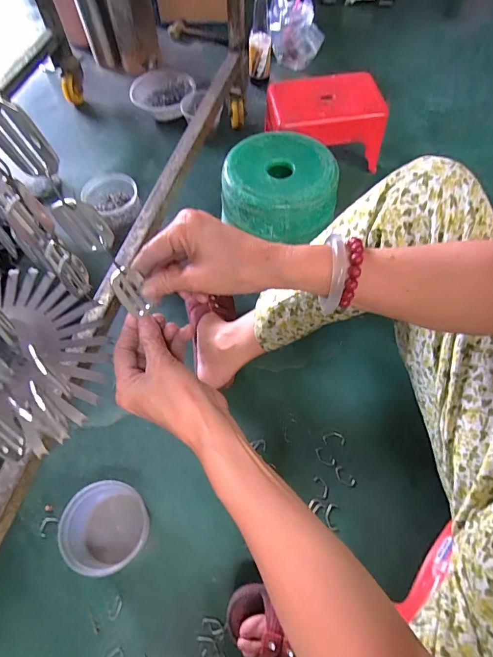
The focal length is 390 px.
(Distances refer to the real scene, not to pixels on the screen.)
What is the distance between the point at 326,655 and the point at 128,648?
41.7 cm

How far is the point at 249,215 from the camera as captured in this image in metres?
0.70

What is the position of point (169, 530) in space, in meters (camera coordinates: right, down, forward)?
(-0.116, 0.307, 0.585)

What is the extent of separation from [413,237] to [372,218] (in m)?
0.05

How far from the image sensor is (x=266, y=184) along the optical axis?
71.0 cm

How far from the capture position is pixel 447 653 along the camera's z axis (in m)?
0.33

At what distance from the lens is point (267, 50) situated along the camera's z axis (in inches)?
40.91

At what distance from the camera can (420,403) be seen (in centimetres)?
50.6

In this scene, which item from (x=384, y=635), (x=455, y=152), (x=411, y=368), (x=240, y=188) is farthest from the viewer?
(x=455, y=152)

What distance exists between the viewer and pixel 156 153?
990mm

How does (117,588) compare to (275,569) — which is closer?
(275,569)

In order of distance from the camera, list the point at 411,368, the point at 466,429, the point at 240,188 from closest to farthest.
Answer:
the point at 466,429 → the point at 411,368 → the point at 240,188

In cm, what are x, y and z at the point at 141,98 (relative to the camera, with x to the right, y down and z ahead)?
(-26.8, -58.4, 100.8)

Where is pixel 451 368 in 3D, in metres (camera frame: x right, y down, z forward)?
(0.222, 0.043, 0.429)

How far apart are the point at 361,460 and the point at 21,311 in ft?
1.74

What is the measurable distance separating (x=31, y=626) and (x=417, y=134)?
1.30 metres

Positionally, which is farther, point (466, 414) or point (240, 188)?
point (240, 188)

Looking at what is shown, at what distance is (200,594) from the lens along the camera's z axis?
0.54m

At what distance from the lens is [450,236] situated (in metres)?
0.42

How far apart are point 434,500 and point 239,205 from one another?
1.907 feet

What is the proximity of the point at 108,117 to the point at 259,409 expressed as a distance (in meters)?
0.90

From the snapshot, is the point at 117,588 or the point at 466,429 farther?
the point at 117,588

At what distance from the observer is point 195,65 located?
118.9 centimetres
